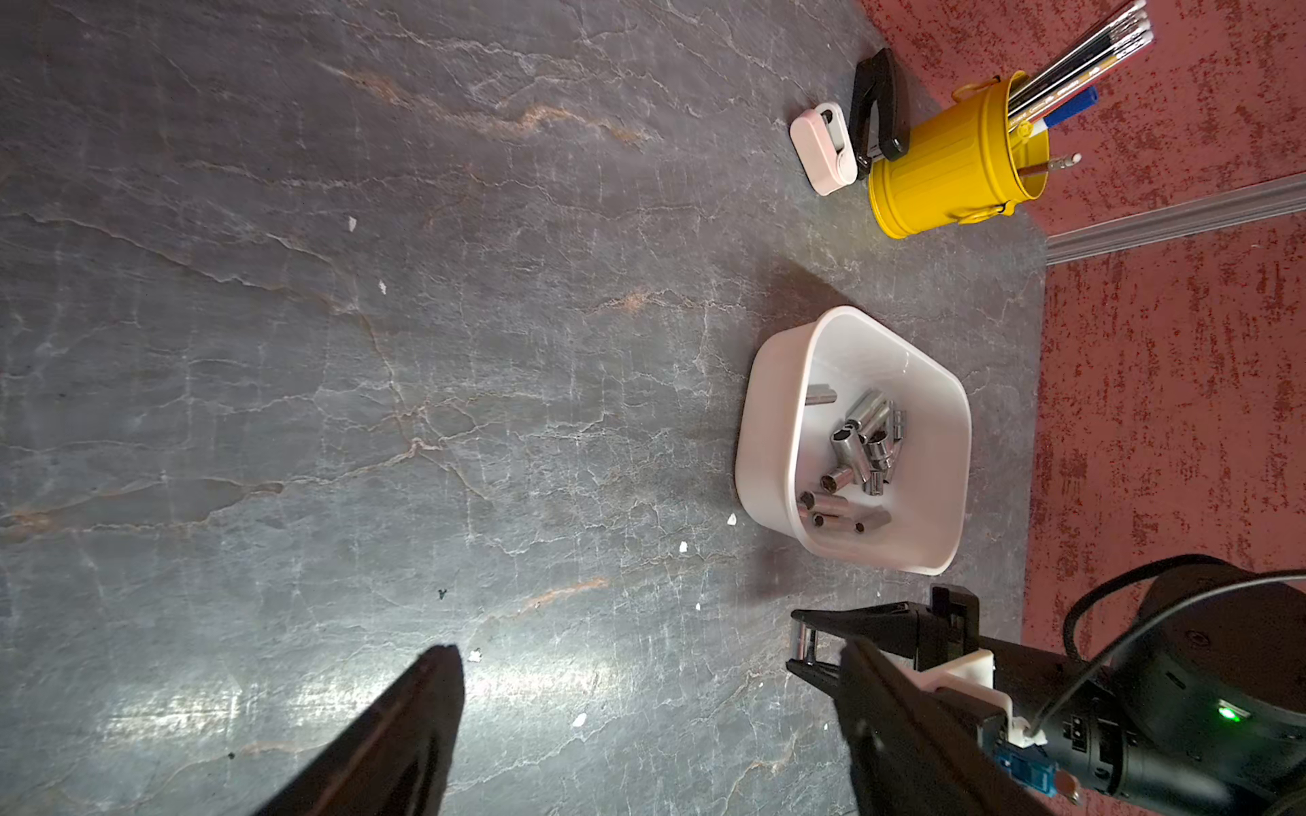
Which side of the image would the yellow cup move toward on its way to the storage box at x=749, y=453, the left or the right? left
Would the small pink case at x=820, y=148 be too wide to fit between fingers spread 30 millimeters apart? yes
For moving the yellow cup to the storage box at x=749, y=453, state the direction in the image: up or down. down
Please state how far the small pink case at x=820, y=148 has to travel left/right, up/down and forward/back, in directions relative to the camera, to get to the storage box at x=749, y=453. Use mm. 69 millimeters left; 229 millimeters down; 48 millimeters back
